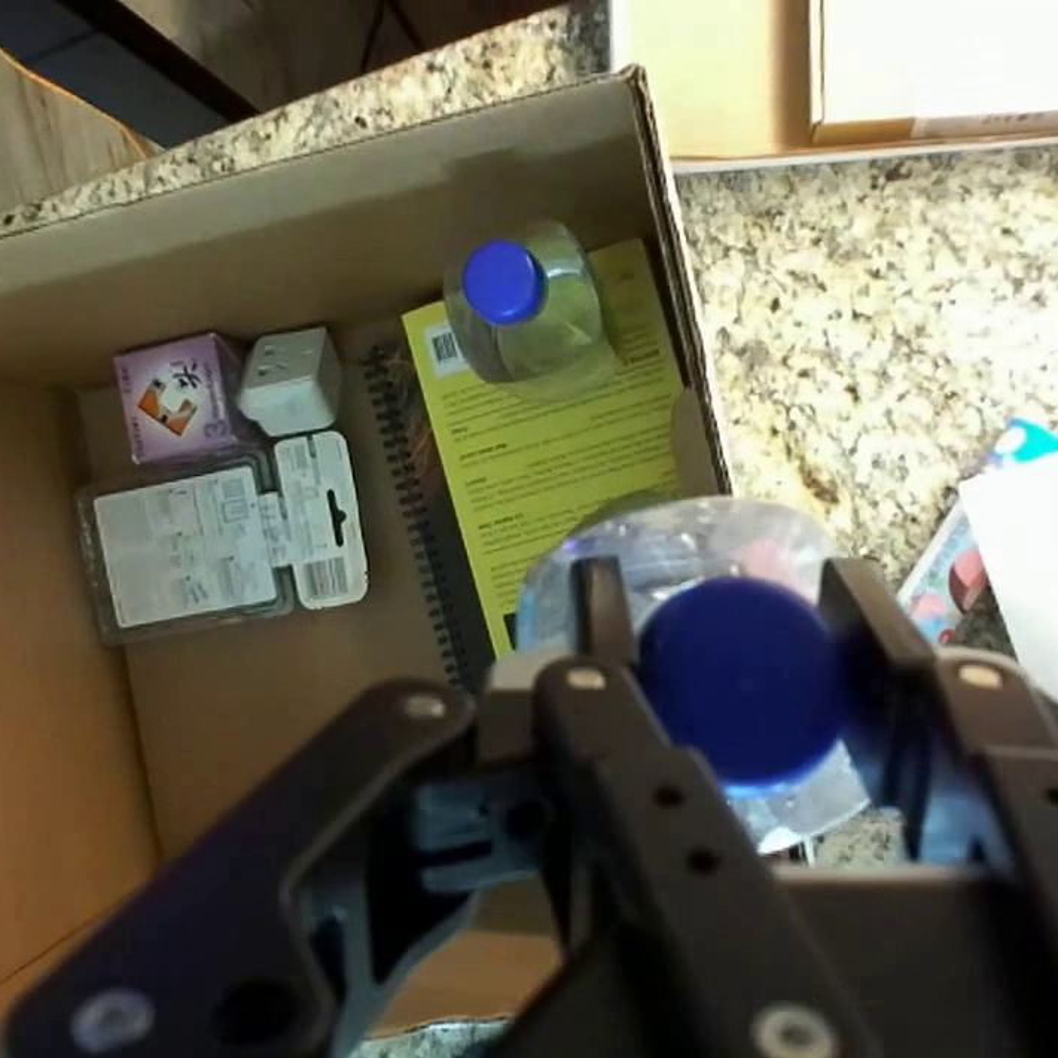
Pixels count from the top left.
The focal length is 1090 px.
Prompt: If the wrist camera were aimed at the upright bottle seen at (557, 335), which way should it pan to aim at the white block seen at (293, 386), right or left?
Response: Left

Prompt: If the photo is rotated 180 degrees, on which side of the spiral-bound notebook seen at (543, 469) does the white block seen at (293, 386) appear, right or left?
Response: Right

